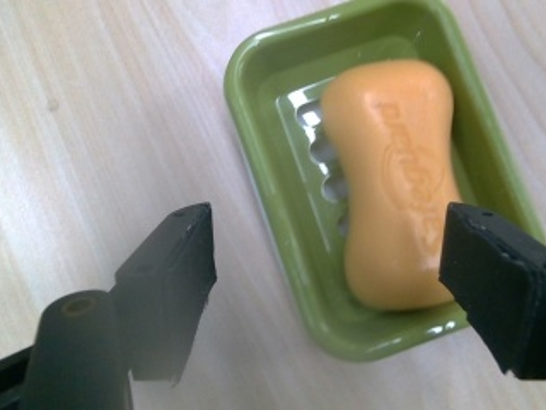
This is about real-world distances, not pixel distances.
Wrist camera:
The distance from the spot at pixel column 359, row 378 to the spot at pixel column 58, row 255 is 5.8 inches.
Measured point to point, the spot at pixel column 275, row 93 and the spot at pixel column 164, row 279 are 4.5 inches apart.
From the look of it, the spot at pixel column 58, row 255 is 6.9 inches from the camera.
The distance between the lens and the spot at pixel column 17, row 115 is 7.2 inches.
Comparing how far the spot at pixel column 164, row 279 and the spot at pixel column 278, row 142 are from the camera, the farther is the spot at pixel column 278, row 142.
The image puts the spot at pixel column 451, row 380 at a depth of 6.2 inches.
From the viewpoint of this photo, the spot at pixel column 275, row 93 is 6.4 inches away.
